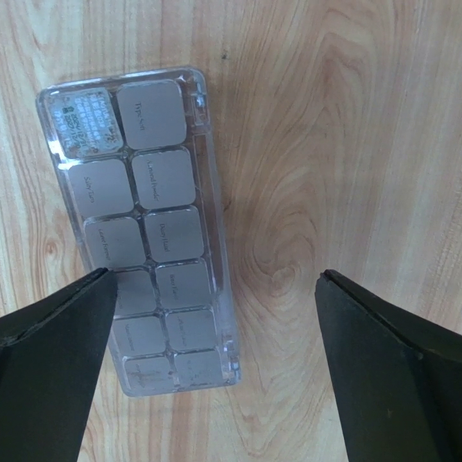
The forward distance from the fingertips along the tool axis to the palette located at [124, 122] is 2.4 cm.
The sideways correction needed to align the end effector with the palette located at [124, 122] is 2.6 cm to the left.
